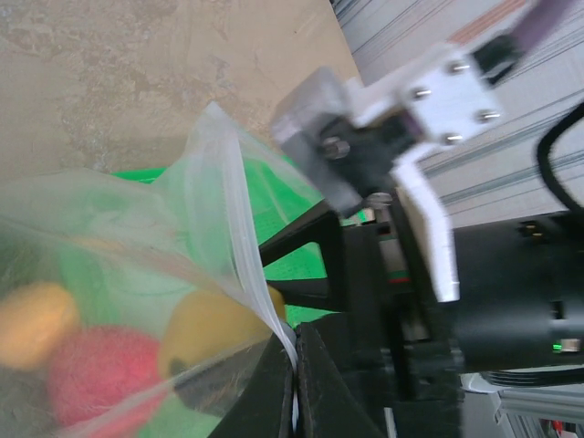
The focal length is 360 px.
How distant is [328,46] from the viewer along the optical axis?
75.4 centimetres

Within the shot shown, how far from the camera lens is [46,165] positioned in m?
0.369

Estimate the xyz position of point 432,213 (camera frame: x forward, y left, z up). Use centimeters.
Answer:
(10.5, -4.3, 0.1)

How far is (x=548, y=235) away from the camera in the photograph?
126 mm

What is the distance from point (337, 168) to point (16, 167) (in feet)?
1.249

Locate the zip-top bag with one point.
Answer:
(137, 274)

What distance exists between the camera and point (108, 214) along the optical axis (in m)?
0.375

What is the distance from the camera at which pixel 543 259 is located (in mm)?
121

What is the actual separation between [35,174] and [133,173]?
9.5cm

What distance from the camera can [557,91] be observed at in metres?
0.617

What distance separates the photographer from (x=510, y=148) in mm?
687

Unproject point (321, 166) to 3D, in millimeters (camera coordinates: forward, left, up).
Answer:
(106, -10, 15)

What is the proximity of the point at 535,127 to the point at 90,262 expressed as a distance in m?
0.750

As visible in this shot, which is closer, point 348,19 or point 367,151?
point 367,151

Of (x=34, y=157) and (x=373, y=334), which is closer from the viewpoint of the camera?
(x=373, y=334)

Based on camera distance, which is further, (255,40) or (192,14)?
(255,40)

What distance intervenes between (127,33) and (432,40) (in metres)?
0.598

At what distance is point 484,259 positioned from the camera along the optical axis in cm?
12.6

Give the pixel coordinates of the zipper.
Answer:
(239, 228)
